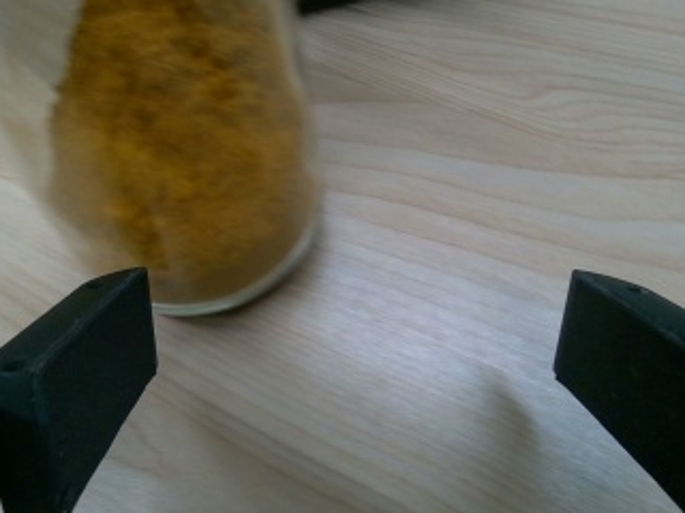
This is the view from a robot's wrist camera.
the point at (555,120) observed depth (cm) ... 8
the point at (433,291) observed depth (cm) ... 7
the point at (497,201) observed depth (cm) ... 8
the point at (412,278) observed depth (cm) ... 7
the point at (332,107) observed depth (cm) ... 9
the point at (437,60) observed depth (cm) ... 9
